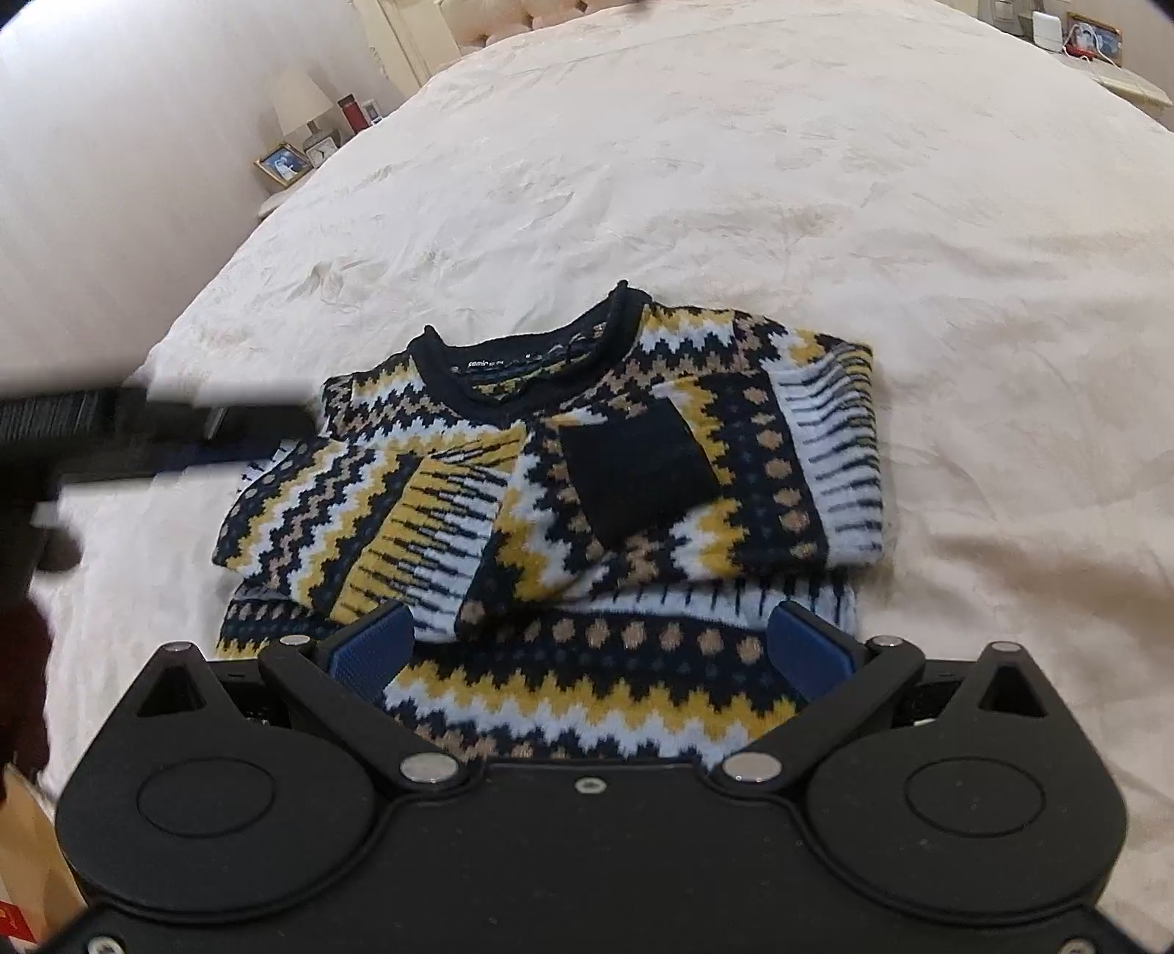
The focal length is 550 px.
Comparing how far the sweater at <558, 485> and the bed at <734, 184> are from the camera, the nearer is the sweater.
A grasp on the dark cuff at <635, 470> requires a jaw opening of about 0.06 m.
distance from the sweater at <558, 485> to the bed at <734, 184> is roughly 0.32 m
